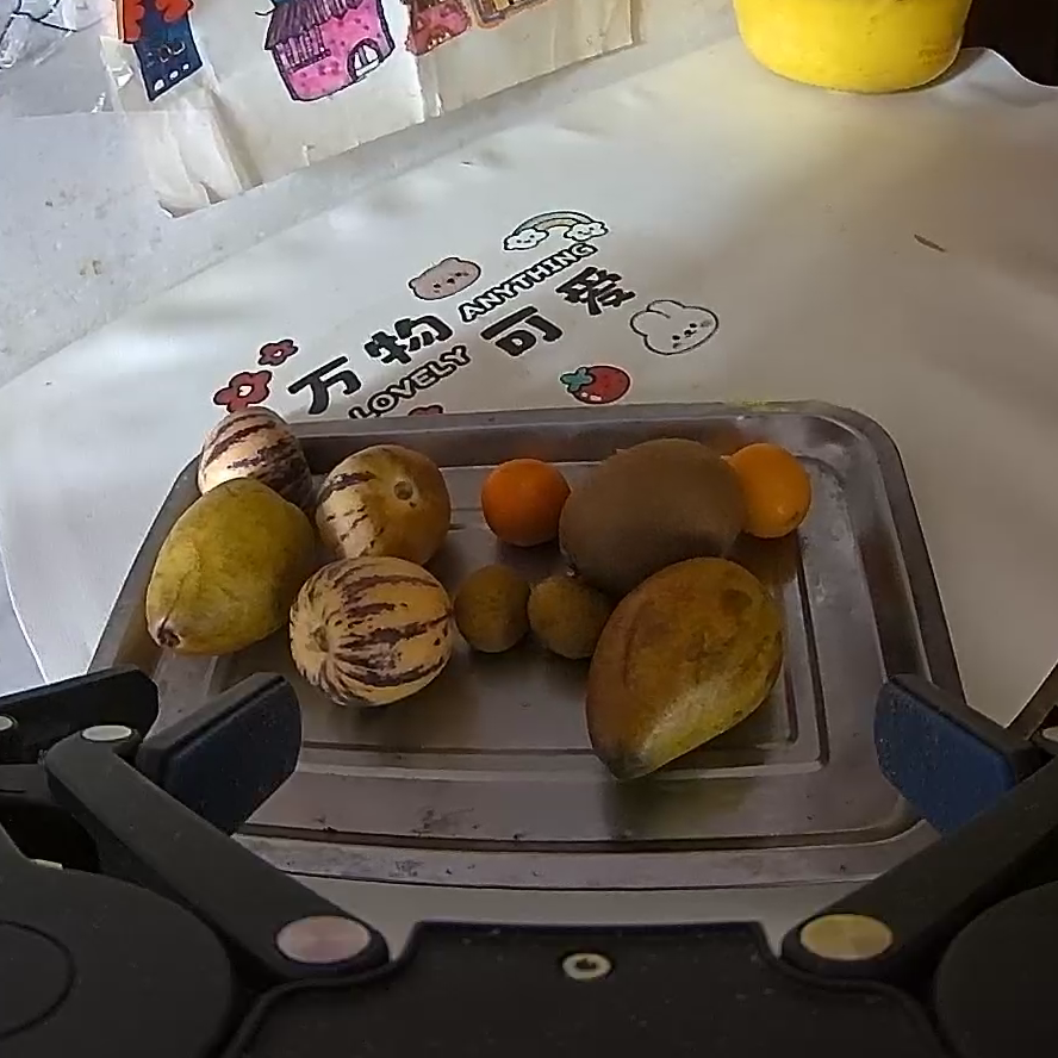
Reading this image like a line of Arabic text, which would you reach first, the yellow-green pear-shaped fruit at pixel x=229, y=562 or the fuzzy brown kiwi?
The fuzzy brown kiwi.
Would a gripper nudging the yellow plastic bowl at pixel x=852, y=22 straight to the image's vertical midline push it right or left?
Left.
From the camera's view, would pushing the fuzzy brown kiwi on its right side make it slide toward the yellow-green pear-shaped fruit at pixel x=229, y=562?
Yes.
